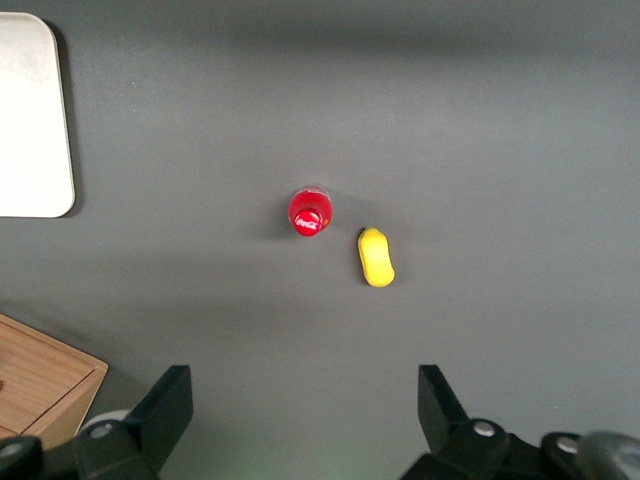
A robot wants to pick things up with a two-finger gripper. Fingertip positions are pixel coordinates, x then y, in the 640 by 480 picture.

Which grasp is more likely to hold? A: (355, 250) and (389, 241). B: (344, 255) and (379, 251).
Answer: A

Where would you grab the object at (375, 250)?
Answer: [[353, 260], [393, 250]]

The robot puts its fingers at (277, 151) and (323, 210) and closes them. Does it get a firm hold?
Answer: No

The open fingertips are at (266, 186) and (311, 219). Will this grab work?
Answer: No

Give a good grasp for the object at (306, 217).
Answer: [[278, 213], [334, 219]]

